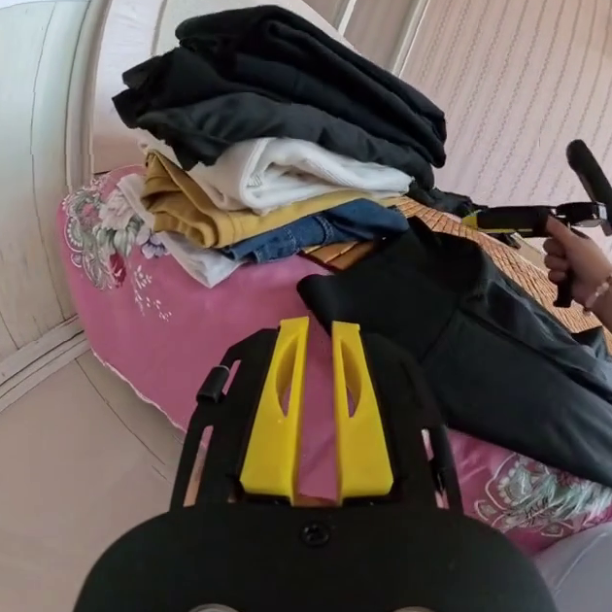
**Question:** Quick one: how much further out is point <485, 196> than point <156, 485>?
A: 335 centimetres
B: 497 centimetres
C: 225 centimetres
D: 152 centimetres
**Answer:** D

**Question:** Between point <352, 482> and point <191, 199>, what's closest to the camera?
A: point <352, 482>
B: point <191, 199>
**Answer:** A

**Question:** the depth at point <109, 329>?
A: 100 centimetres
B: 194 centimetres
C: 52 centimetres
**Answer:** C

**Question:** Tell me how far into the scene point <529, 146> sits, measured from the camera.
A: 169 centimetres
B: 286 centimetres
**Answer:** A

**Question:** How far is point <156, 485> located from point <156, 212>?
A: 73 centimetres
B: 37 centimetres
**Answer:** A

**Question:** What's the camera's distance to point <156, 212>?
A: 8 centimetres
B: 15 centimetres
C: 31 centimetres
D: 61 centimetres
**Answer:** C

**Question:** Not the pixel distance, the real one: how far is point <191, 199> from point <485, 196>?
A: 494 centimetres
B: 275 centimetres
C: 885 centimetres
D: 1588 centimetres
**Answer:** B

